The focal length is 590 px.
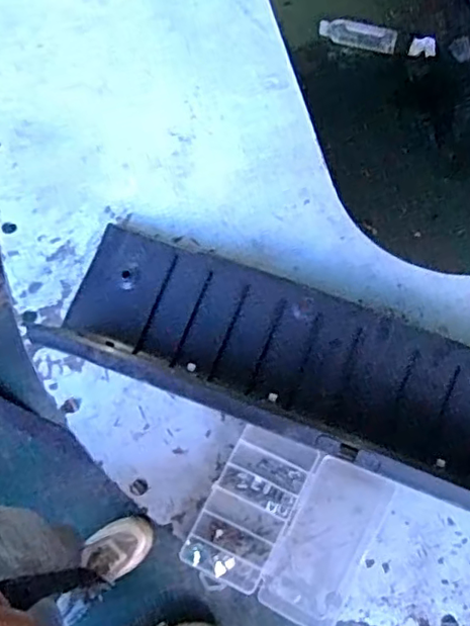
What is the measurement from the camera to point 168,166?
970 mm

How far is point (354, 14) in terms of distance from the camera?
5.935ft

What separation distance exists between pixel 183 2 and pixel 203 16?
0.04 meters

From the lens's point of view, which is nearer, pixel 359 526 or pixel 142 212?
pixel 359 526

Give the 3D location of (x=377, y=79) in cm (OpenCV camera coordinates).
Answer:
(41.6, -65.1, 175.7)

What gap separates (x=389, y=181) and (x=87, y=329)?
1.19m

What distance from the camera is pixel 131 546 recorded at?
1189 millimetres

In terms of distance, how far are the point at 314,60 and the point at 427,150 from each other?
40.5 centimetres

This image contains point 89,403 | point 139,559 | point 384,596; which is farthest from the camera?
point 139,559

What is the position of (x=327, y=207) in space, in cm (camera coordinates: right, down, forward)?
(14.5, -15.4, 91.9)

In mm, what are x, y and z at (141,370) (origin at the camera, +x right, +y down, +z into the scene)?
(-113, 76, 755)

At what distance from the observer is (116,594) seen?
3.921 feet

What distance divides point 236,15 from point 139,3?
15.9cm

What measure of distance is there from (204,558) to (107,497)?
0.62 m

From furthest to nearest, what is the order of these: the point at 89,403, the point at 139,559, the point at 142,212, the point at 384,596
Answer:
the point at 139,559
the point at 142,212
the point at 89,403
the point at 384,596

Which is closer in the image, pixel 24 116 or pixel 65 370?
pixel 65 370

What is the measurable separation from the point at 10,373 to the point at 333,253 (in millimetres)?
874

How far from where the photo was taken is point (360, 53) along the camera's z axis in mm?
1761

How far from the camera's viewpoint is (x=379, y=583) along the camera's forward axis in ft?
2.29

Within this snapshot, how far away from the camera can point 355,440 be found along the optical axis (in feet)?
2.18

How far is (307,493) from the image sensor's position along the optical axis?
731mm

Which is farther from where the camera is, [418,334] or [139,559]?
[139,559]

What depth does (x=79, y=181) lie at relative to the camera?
0.96m
